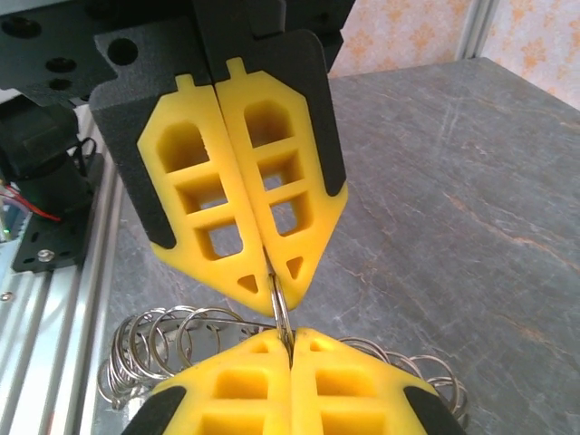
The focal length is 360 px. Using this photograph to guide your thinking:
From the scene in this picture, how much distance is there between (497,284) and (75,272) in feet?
1.392

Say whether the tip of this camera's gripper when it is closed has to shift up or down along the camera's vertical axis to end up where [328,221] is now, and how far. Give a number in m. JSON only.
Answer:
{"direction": "up", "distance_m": 0.033}

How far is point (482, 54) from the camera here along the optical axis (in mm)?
762

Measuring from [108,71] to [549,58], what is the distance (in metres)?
0.762

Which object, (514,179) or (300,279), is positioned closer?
(300,279)

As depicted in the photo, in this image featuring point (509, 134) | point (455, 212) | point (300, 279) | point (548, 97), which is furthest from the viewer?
point (548, 97)

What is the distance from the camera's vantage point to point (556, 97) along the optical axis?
0.610 m

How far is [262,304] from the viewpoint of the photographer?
97 mm

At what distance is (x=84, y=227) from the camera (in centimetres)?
39.7

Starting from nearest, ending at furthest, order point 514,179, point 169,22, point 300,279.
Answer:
1. point 169,22
2. point 300,279
3. point 514,179

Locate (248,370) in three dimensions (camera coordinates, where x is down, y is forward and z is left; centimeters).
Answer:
(3.1, 7.1, 0.9)

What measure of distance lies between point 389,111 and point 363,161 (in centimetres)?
15.4

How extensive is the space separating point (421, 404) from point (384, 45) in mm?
798

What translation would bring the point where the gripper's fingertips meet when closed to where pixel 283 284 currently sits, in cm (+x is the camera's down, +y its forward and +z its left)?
(-1.6, 0.4, 0.3)

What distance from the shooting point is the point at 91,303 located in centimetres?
33.9

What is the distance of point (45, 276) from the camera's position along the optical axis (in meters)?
0.363

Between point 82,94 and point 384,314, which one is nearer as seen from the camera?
point 82,94

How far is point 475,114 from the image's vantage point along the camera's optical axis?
56.9 centimetres

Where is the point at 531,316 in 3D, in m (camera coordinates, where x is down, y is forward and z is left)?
(0.091, 0.313, -0.212)

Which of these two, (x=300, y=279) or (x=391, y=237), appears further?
(x=391, y=237)

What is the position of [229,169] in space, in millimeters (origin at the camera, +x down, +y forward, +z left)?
(-11, 86, 15)

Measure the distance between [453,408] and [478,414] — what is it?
0.067ft

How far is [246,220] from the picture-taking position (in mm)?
90

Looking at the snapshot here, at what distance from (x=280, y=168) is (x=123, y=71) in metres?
0.044

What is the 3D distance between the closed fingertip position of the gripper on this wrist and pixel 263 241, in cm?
2.9

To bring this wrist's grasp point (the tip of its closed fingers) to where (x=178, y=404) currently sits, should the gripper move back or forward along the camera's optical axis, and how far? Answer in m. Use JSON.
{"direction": "back", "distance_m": 0.035}

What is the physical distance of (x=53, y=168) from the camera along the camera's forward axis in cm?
37.0
